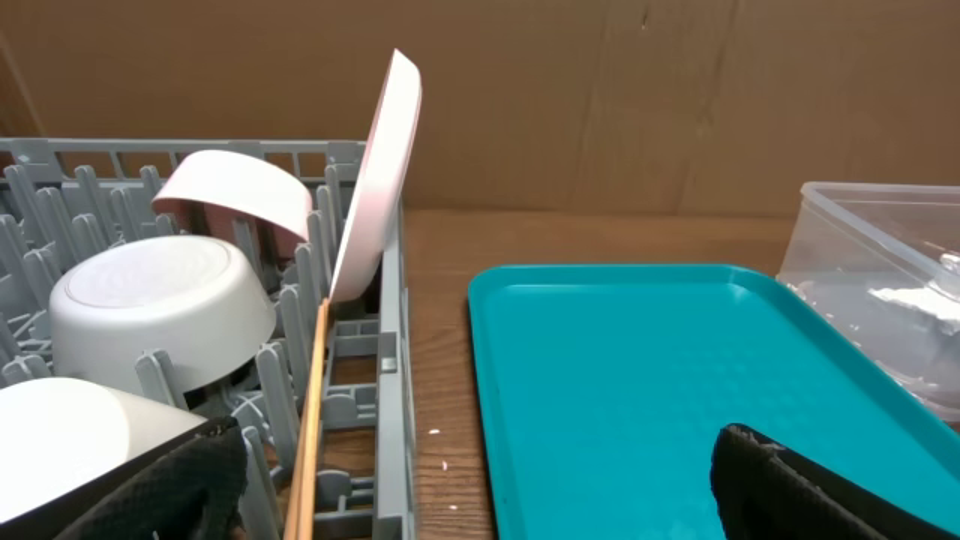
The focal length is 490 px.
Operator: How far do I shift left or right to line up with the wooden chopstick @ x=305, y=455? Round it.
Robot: Left: 9 cm.
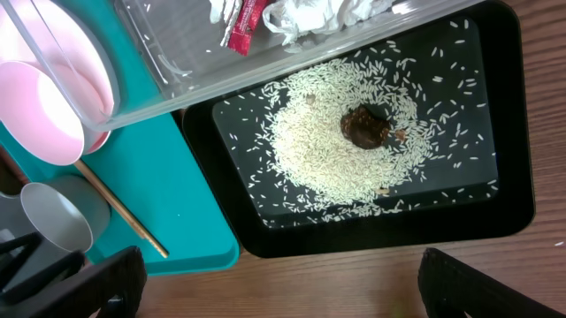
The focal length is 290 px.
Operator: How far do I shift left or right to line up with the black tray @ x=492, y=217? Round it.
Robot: Right: 19 cm.
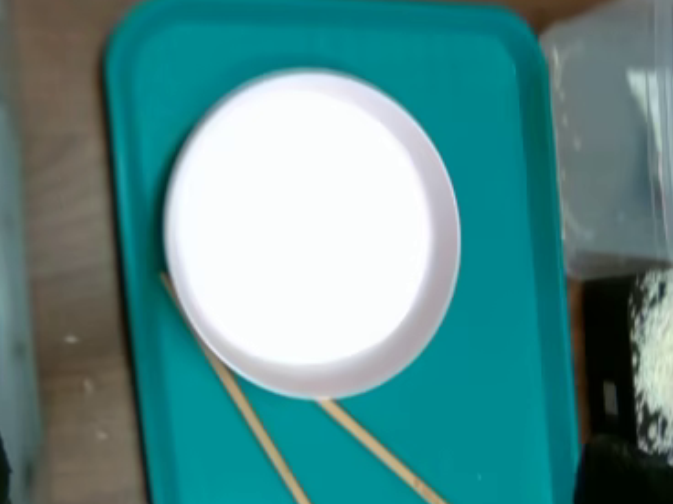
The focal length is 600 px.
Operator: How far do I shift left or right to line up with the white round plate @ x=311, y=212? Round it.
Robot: Right: 1 cm.
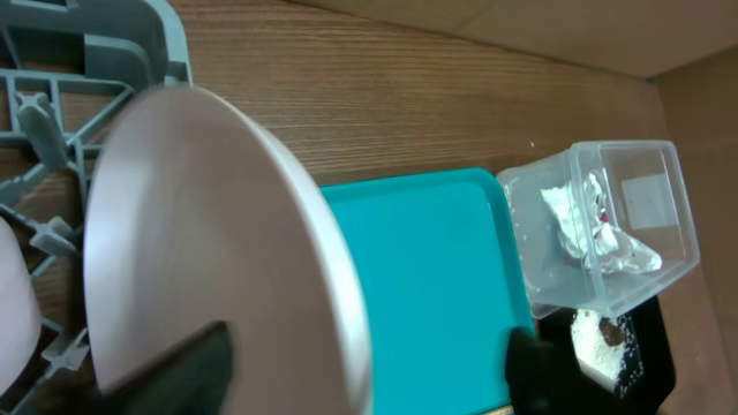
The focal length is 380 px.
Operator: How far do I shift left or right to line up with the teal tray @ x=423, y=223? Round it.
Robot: Right: 6 cm.
